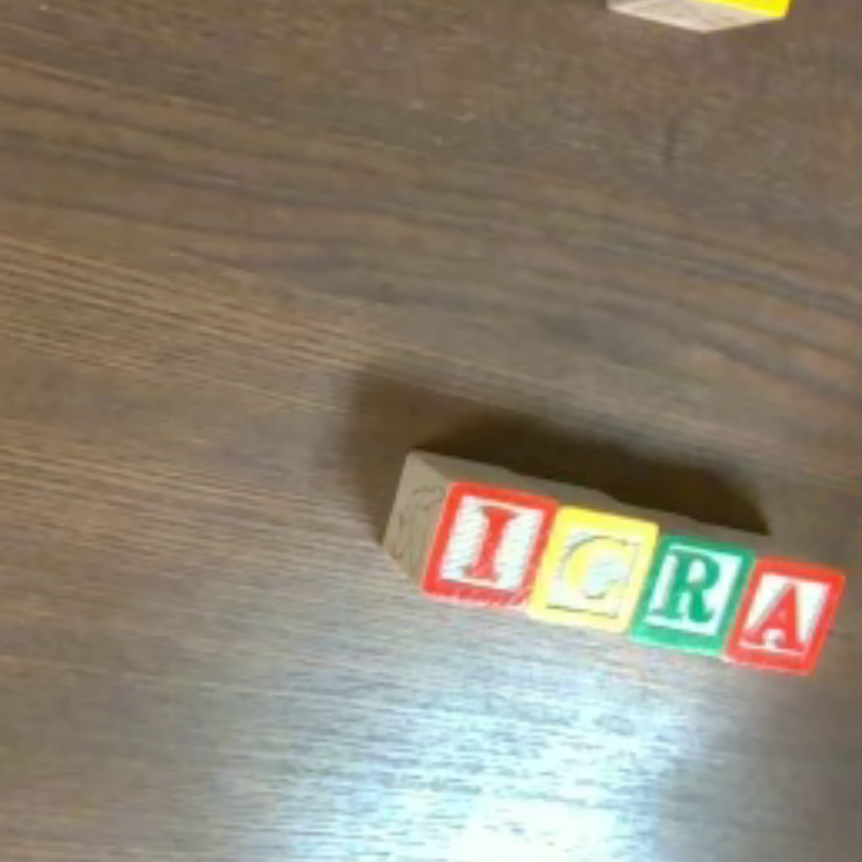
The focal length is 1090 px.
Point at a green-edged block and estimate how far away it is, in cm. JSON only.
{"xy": [700, 567], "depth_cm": 28.2}
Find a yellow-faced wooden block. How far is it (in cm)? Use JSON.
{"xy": [597, 550], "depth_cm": 27.3}
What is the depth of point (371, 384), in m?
0.282
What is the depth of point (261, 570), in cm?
28.7
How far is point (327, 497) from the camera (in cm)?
28.6
